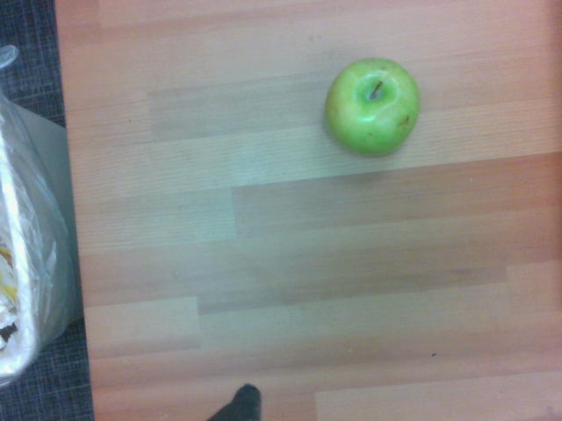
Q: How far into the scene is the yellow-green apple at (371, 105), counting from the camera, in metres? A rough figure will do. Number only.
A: 0.37
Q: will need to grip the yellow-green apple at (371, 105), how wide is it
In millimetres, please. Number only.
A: 65
